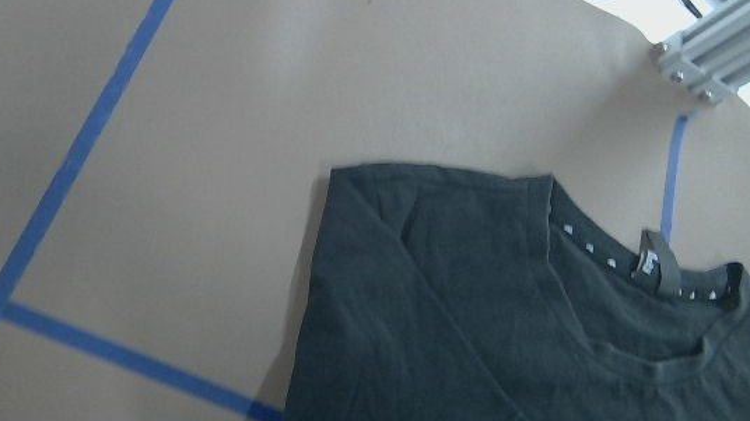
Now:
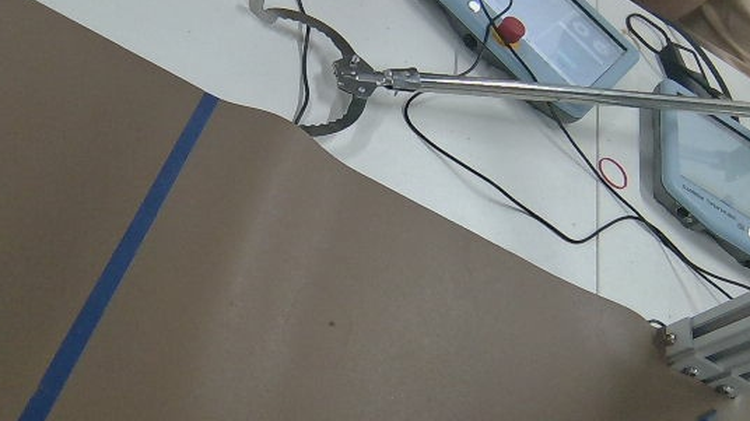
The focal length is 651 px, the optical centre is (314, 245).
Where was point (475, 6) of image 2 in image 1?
out of view
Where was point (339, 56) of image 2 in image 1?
out of view
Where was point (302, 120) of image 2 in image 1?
out of view
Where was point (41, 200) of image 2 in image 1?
out of view
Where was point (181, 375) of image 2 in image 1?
[250, 22]
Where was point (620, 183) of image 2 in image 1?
out of view
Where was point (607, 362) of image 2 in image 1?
[604, 63]
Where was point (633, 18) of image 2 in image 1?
out of view
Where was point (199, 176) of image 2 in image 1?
out of view
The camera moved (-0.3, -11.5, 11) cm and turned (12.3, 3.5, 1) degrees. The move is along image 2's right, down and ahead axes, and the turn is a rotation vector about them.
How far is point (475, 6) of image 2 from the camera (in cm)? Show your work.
Match in image 1: out of view, so can't triangulate
Estimated depth ~ 73.7 cm
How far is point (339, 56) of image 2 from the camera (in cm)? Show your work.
Match in image 1: out of view, so can't triangulate
Estimated depth ~ 65.2 cm
